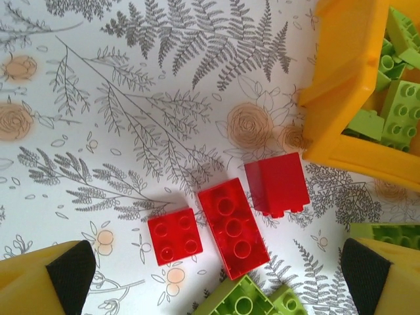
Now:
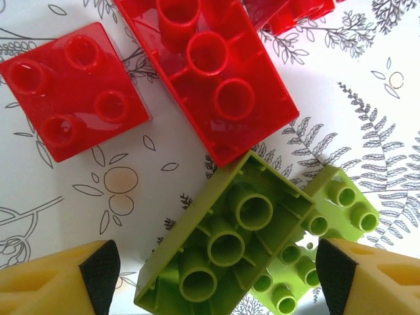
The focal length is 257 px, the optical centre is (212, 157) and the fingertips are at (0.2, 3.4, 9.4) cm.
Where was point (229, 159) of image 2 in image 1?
[235, 277]
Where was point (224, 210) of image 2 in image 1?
[227, 302]
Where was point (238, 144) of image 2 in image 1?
[241, 269]
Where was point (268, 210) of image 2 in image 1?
[250, 306]
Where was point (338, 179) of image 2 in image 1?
[288, 293]
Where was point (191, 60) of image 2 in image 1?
[226, 229]
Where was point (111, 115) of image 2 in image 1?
[189, 249]
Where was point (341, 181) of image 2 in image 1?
[290, 295]
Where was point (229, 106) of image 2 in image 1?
[239, 252]
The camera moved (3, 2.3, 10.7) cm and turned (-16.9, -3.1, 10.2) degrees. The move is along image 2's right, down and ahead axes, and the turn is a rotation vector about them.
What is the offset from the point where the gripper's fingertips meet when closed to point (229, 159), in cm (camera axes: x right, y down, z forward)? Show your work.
Same point in image 1: (235, 277)
Lens distortion: small
Corrected for the turn = (235, 277) rotated by (16.9, 3.1, -10.2) degrees = (260, 188)
Shift in x = 260 - 229 = 31 px
Pixels from centre = 260 - 212 = 48 px
Depth = (focal length * move right - pixels from centre * move ahead) / shift = (257 * 3 - 48 * 10.7) / 31 = (771 - 513.6) / 31 = 257.4 / 31 = 8.3 cm
Right of the camera = (x - centre x) * depth / focal length = (229 - 212) * 8.3 / 257 = 0.5 cm
Down from the camera = (y - centre y) * depth / focal length = (159 - 157) * 8.3 / 257 = 0.1 cm
Offset = (right, down, depth) - fingertips = (0.5, 0.1, 8.3) - (0.2, 3.4, 9.4) = (0.3, -3.3, -1.1) cm
Between the fingers? no
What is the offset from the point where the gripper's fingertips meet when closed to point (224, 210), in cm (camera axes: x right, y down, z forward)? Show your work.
Same point in image 1: (227, 302)
Lens distortion: small
Corrected for the turn = (227, 302) rotated by (16.9, 3.1, -10.2) degrees = (255, 210)
Shift in x = 255 - 224 = 31 px
Pixels from centre = 255 - 212 = 43 px
Depth = (focal length * move right - pixels from centre * move ahead) / shift = (257 * 3 - 43 * 10.7) / 31 = (771 - 460.1) / 31 = 310.9 / 31 = 10.0 cm
Right of the camera = (x - centre x) * depth / focal length = (224 - 212) * 10.0 / 257 = 0.5 cm
Down from the camera = (y - centre y) * depth / focal length = (210 - 157) * 10.0 / 257 = 2.1 cm
Offset = (right, down, depth) - fingertips = (0.5, 2.1, 10.0) - (0.2, 3.4, 9.4) = (0.3, -1.3, 0.6) cm
Between the fingers? maybe
